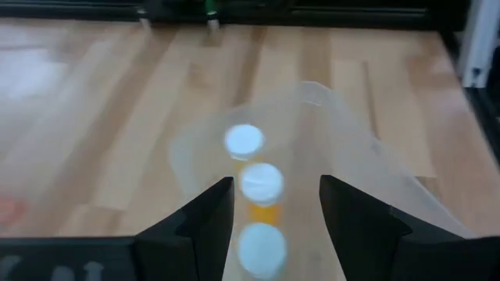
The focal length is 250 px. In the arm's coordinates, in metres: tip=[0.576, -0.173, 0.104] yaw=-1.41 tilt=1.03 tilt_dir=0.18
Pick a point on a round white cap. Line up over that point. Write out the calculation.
Round white cap: pixel (261, 176)
Where the gripper would land: (272, 221)
Gap right in the image ~ -0.006 m
Gap up in the image ~ 0.027 m
Image right, in the arm's axes = (cos(yaw), sin(yaw)) = (cos(-1.41), sin(-1.41)) = (0.160, -0.987)
Image up, in the arm's axes = (-sin(yaw), cos(yaw)) = (0.987, 0.160)
Move = gap right * image right + gap up * image up = -0.006 * (0.160, -0.987) + 0.027 * (0.987, 0.160) = (0.026, 0.010) m
Goal = tip + move = (0.576, -0.173) + (0.026, 0.010) = (0.602, -0.163) m
Length of the move = sqrt(0.026**2 + 0.010**2) = 0.028 m
Lined up before moving (within 0.02 m)? 0.028 >= 0.02, so no
